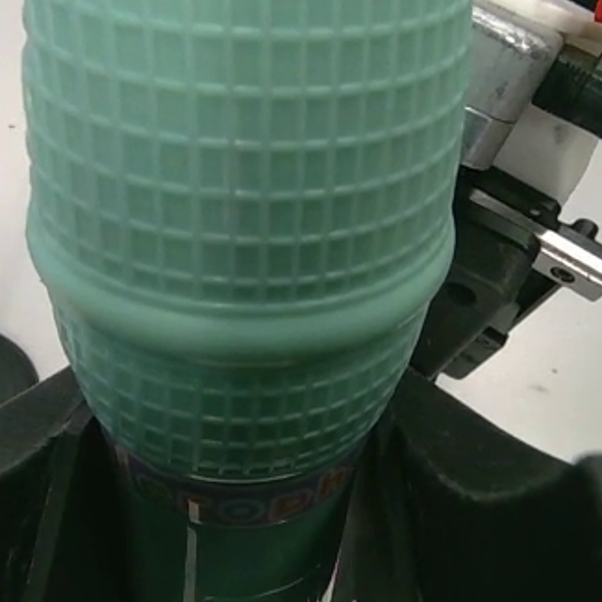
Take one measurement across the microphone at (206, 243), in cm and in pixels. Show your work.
Real span ~ 4.3 cm
Edges: (28, 243), (452, 243)
Apparent span = 452 - 28 = 424 px
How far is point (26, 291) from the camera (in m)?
0.51
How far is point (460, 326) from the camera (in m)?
0.18
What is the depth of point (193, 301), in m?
0.07
